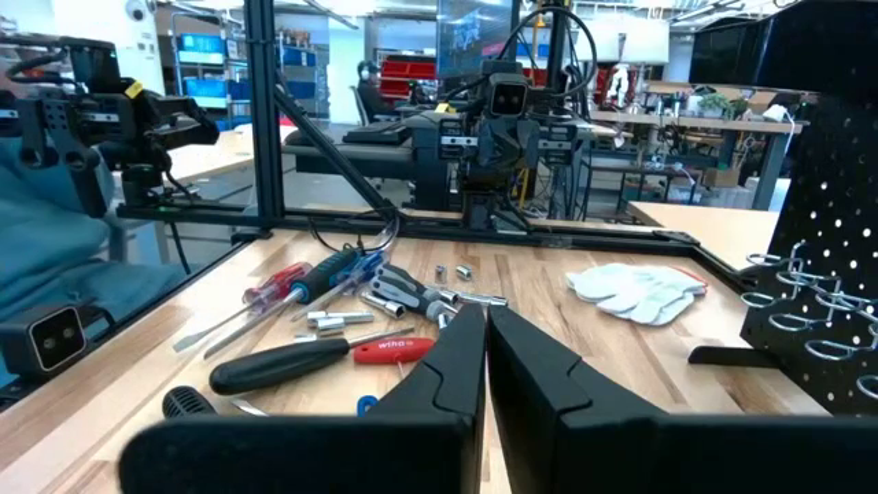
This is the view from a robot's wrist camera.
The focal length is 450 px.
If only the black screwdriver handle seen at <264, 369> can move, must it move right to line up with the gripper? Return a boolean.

True

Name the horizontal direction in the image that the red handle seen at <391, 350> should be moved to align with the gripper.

right

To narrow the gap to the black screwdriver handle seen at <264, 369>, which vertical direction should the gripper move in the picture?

down

